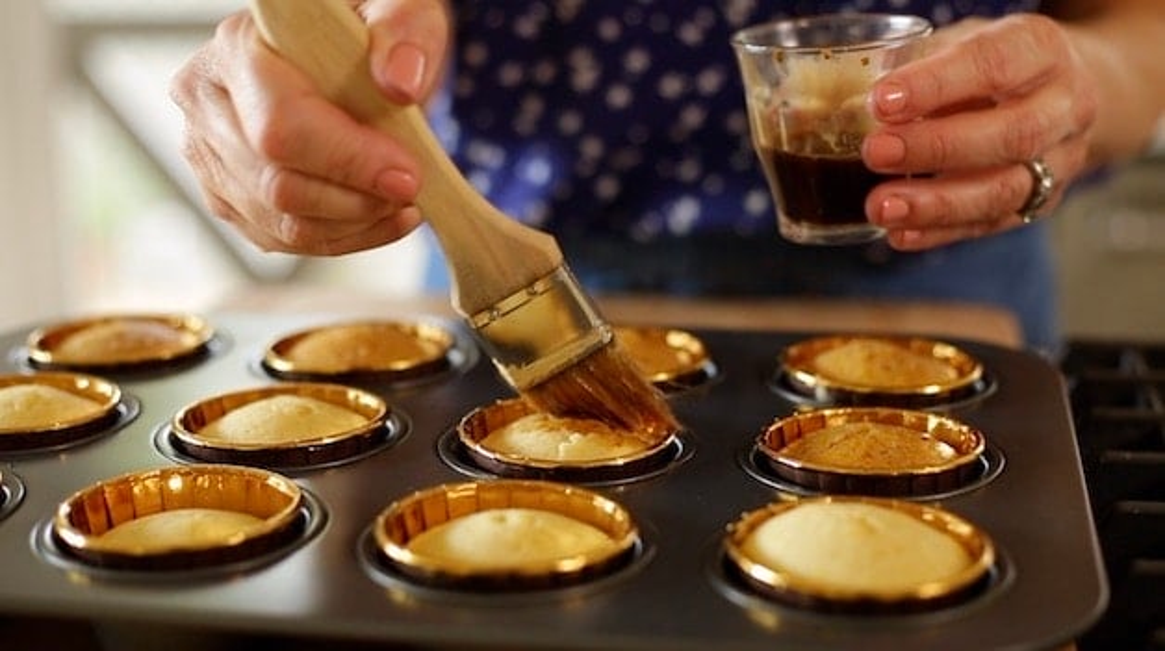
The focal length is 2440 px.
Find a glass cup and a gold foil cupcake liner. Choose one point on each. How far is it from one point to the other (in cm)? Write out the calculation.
Glass cup: pixel (820, 114), depth ≈ 78.2 cm
Gold foil cupcake liner: pixel (863, 596), depth ≈ 62.8 cm
Offset in the image plane ≈ 13.7 cm
Depth offset = 78.2 - 62.8 = 15.4 cm
Distance = √(offset in the image plane² + depth offset²) = √(13.7² + 15.4²) = 20.6 cm
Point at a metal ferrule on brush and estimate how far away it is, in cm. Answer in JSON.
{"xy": [540, 329], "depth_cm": 73.1}
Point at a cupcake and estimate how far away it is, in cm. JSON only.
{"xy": [859, 555], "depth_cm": 65.5}
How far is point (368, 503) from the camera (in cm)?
71.1
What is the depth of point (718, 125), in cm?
97.7
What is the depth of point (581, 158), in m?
0.990
